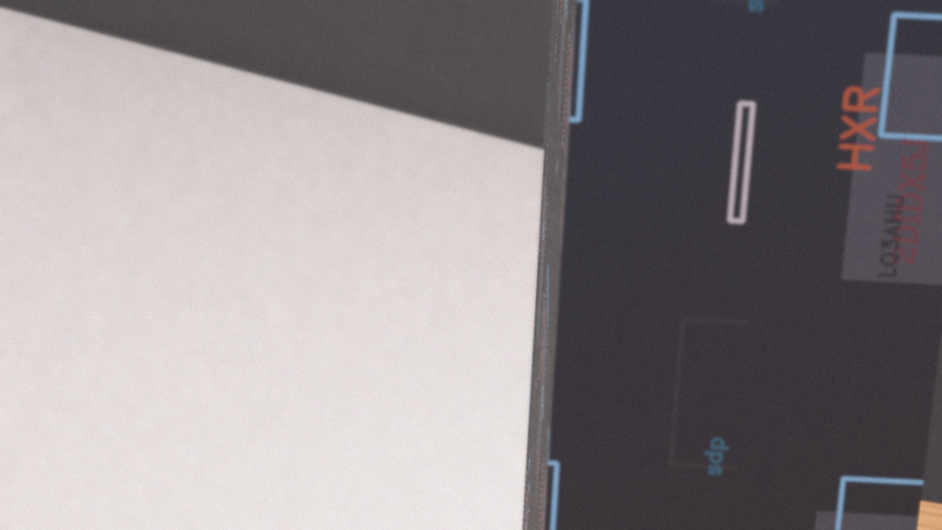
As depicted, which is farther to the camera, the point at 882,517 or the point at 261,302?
the point at 261,302

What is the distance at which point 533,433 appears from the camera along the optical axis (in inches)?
18.64

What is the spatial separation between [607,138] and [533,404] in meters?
0.175

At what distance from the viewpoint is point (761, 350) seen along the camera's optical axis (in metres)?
0.340

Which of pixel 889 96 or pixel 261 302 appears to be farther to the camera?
pixel 261 302

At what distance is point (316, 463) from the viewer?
261.3 cm

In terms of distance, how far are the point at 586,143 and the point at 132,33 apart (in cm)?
382.3

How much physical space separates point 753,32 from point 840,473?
0.066m

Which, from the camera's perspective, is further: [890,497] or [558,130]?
[558,130]

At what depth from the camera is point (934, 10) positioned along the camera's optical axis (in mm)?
322

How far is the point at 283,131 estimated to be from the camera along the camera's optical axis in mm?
3680

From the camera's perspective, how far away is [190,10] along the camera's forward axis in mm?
3997

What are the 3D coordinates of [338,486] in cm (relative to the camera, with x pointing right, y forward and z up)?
(-14.0, 256.4, -23.3)

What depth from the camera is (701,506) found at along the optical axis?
13.74 inches

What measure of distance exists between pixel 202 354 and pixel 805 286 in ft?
8.416

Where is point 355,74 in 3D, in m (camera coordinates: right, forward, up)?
(-0.181, 3.826, 0.299)

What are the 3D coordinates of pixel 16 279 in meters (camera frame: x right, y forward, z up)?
(-0.573, 3.070, -0.018)

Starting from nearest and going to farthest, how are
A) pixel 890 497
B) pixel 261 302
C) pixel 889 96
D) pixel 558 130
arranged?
pixel 889 96 < pixel 890 497 < pixel 558 130 < pixel 261 302

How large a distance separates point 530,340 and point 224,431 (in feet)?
1.487

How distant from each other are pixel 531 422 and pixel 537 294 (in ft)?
0.093

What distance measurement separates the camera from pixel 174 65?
13.046 ft

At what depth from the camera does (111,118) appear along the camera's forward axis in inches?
145.80

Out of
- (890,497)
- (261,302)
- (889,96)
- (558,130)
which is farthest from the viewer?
(261,302)
